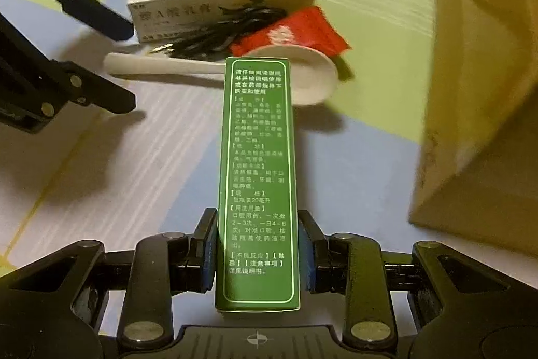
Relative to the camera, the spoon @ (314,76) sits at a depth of 21.1 centimetres.
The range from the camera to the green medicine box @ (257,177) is 13.7 centimetres.
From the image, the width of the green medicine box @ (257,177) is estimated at 2.7 centimetres.
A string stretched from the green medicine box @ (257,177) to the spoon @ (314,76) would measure 9.3 centimetres.
